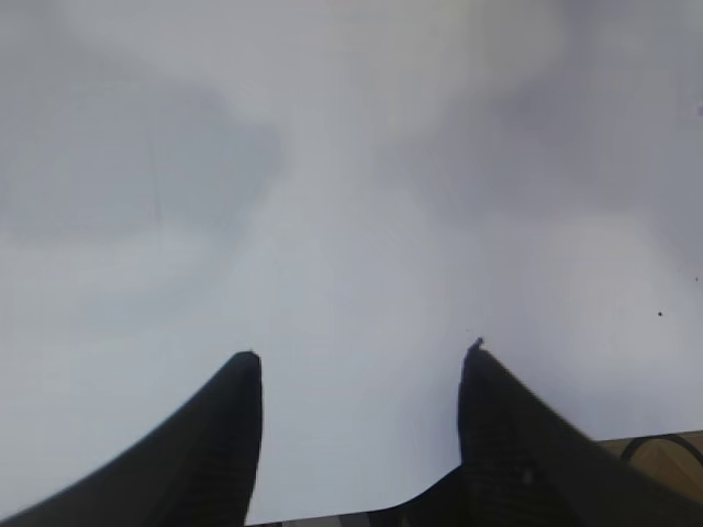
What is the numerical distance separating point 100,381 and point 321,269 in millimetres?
112

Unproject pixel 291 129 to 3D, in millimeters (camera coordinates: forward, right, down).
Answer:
(251, -28, -54)

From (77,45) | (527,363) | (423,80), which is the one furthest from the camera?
(527,363)

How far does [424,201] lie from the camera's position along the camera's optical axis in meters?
0.266

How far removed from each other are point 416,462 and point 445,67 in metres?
0.198

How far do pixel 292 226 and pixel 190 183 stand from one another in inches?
1.97

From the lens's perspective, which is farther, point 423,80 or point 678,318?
point 678,318

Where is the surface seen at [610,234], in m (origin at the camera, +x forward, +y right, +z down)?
(0.286, 0.136, -0.006)

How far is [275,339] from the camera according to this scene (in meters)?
0.259

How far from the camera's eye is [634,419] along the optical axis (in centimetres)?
29.9

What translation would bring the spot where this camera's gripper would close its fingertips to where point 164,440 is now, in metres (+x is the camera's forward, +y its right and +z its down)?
(-0.039, -0.030, -0.002)

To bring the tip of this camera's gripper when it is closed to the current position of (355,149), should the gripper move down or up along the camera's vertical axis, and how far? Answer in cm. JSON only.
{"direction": "up", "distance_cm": 7.7}

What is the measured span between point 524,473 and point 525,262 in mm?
209

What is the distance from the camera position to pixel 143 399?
25.0 centimetres

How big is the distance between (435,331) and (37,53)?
219 millimetres

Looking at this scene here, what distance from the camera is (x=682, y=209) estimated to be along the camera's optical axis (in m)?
0.292

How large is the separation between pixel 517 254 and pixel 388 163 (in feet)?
0.271

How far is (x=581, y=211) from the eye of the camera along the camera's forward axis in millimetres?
282

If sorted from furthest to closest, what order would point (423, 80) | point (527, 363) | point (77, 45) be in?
point (527, 363) → point (423, 80) → point (77, 45)

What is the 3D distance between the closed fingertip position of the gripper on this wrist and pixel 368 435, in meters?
0.164

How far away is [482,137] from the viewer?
10.56 inches

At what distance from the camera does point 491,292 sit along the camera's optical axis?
0.909 ft

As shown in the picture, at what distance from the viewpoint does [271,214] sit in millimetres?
254

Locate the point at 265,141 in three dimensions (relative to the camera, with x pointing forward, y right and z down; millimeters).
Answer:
(250, -40, -48)

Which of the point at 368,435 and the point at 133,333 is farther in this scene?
the point at 368,435

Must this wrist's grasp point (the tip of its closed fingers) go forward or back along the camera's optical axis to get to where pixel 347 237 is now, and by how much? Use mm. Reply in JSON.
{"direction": "forward", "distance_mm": 140}
